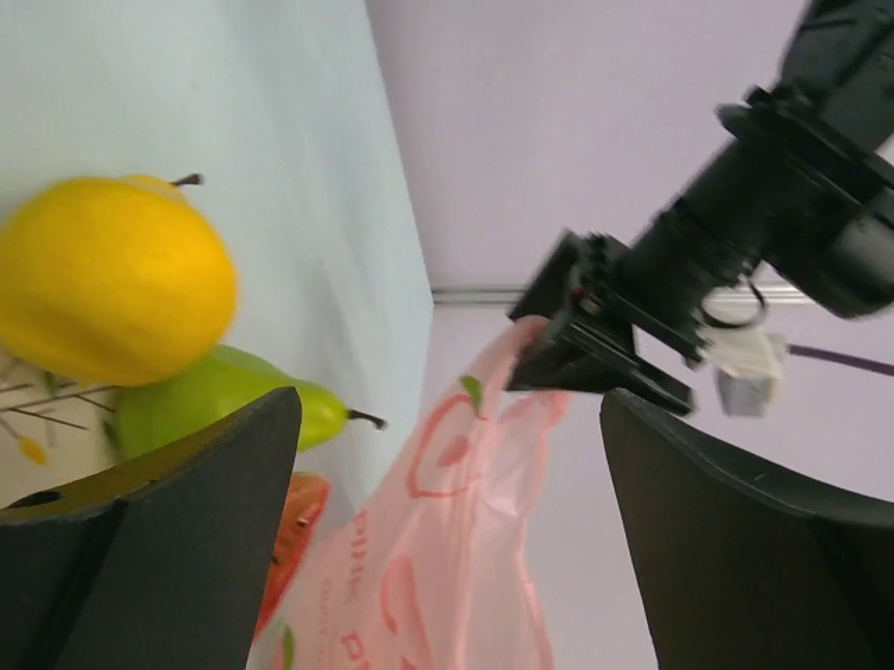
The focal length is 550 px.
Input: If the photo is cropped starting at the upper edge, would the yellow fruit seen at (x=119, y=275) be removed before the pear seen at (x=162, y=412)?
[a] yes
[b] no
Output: a
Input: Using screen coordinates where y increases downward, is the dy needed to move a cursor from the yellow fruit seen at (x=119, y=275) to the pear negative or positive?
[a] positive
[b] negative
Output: a
